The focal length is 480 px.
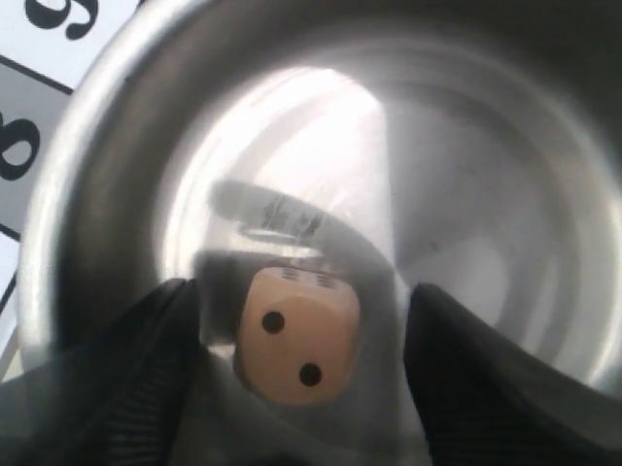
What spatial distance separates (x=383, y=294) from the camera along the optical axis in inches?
5.83

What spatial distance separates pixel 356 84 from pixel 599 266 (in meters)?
0.093

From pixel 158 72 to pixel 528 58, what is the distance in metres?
0.105

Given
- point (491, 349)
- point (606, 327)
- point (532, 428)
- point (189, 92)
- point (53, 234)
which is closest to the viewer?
point (532, 428)

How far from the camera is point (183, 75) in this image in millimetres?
121

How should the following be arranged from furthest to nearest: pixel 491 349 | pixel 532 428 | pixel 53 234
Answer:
1. pixel 53 234
2. pixel 491 349
3. pixel 532 428

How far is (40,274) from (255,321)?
1.92 inches

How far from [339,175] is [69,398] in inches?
3.94

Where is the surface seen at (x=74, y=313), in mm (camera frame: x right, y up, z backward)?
(-54, -23, -110)

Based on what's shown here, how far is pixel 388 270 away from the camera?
0.148m

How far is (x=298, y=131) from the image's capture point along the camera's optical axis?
148 millimetres

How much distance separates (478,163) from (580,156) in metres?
0.030

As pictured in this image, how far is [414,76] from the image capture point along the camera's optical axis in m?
0.148

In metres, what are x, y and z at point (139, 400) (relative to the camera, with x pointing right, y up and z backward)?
(-0.029, -0.032, -0.083)

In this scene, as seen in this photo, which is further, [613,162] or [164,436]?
[613,162]

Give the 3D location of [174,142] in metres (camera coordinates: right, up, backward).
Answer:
(-0.039, 0.020, -0.137)

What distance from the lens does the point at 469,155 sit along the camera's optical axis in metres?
0.149

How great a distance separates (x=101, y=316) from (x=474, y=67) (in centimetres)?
12.7

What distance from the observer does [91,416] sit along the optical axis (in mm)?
63

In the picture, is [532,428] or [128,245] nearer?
[532,428]

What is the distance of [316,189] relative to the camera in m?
0.148

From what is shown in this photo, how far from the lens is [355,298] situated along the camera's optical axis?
128 mm

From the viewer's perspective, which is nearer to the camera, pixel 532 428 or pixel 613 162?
pixel 532 428
